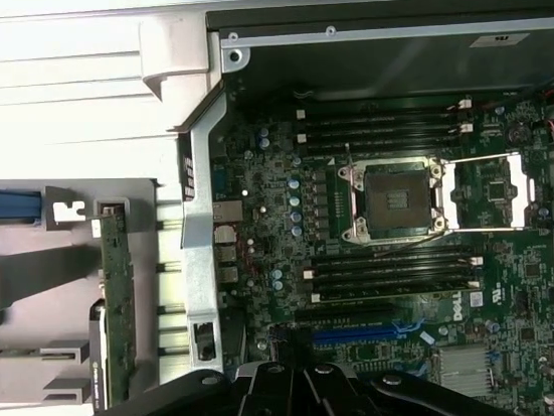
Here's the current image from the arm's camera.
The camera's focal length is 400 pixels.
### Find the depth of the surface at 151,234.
around 0.365 metres

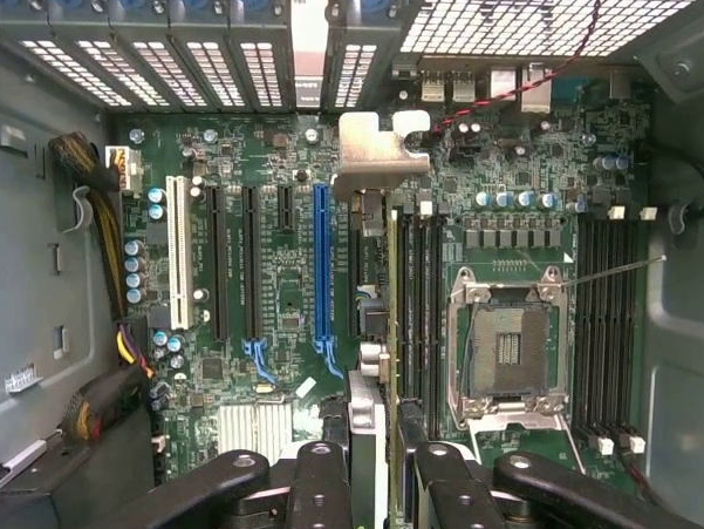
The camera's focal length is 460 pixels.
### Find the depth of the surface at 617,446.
around 0.284 metres

